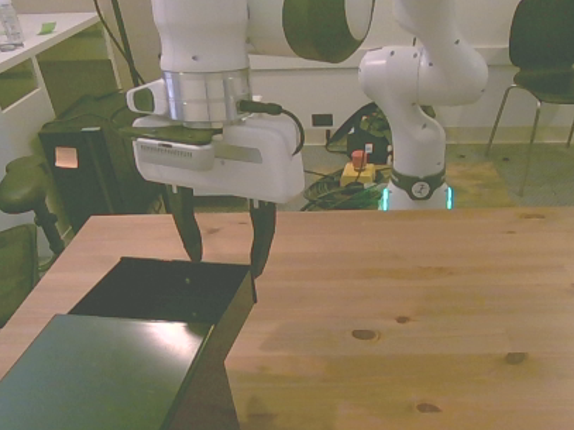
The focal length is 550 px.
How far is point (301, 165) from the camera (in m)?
0.552
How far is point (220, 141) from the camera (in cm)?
55.4
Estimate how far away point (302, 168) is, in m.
0.555
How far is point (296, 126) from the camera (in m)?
0.524
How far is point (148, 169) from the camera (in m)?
0.609
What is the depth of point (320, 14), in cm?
50.8
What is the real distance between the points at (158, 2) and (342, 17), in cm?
16.4
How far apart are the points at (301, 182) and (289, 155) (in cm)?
3.4
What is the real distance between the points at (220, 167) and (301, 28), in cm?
15.5
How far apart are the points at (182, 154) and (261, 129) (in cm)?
10.6
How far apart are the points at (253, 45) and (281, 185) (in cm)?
15.5
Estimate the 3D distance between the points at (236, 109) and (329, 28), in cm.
11.6
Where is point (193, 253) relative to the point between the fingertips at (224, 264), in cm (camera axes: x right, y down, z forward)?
-3.8, -1.3, 0.7
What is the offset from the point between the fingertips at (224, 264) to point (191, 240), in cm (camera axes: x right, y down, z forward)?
-3.9, -2.8, -0.2
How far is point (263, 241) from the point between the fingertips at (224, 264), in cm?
6.8
